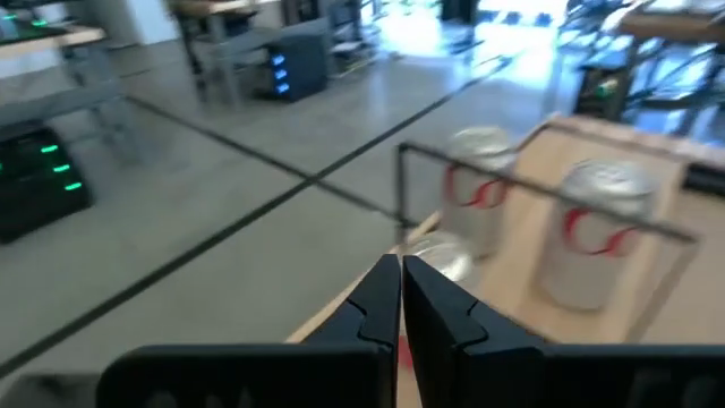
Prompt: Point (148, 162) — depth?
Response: 7.5ft.

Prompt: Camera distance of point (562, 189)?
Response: 0.9ft.

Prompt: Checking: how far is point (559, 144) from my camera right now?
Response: 1.9ft.

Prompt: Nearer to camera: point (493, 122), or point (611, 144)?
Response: Point (611, 144).

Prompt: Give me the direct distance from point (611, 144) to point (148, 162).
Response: 8.1ft.

